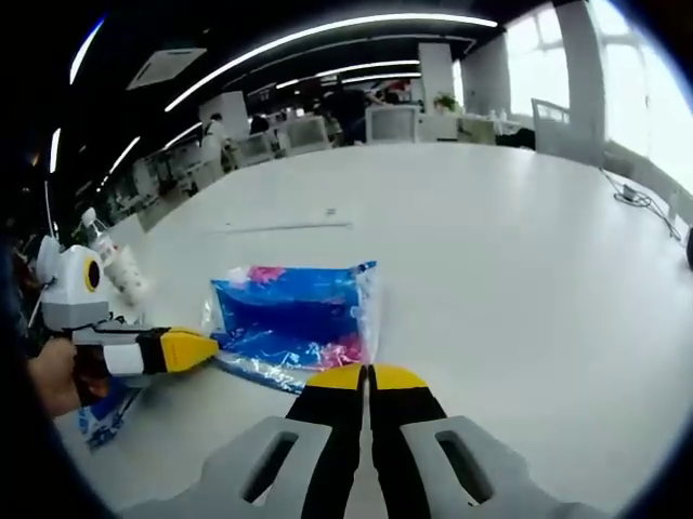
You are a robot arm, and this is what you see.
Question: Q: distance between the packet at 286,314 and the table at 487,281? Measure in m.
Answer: 0.165

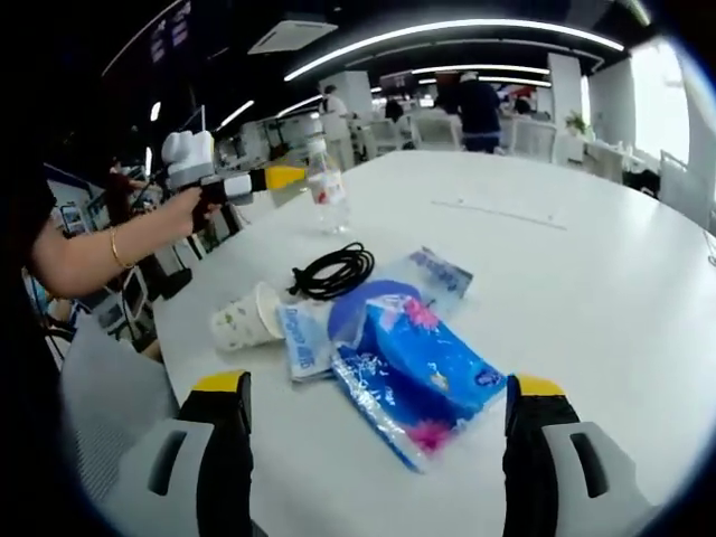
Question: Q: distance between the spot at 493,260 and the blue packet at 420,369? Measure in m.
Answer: 0.212

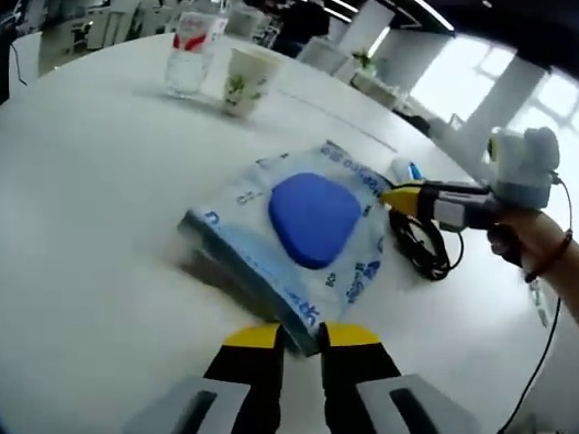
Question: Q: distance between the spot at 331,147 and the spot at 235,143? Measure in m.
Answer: 0.112

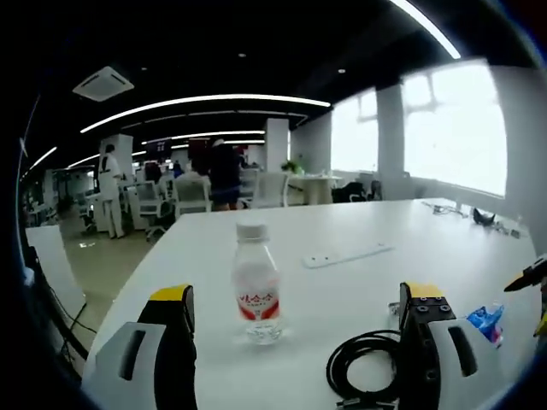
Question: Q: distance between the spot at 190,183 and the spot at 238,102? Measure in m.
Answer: 3.425

